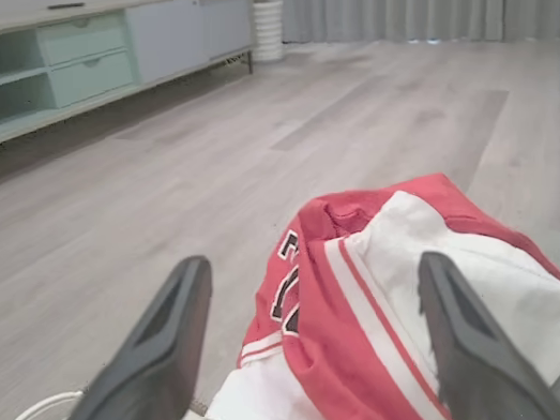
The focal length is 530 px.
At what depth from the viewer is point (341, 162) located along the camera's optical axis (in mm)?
1693

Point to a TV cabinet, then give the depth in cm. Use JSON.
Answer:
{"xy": [32, 74], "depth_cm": 191.3}

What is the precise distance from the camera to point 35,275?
4.084ft

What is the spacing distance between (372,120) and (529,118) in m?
0.588

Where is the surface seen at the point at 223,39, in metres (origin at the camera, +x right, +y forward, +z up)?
(-0.298, 2.834, 0.908)

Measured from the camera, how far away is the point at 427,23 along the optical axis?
3611 millimetres

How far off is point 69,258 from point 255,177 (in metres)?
0.599

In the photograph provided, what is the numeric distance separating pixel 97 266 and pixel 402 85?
183.1 cm

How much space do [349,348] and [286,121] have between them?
6.472 ft

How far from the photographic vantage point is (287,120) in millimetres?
2202

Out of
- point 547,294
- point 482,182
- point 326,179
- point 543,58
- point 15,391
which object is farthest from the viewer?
point 543,58

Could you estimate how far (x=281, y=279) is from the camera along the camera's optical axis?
1.038ft

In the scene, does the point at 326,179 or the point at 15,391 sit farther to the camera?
the point at 326,179

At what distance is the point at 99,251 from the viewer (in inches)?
51.93

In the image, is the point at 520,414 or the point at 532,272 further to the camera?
the point at 532,272

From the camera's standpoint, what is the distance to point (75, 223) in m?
1.492

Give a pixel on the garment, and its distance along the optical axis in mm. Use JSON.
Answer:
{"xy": [375, 353], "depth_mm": 248}

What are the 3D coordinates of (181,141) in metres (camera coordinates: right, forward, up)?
(-0.379, 2.066, 0.263)

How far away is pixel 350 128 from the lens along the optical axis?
2.003 meters
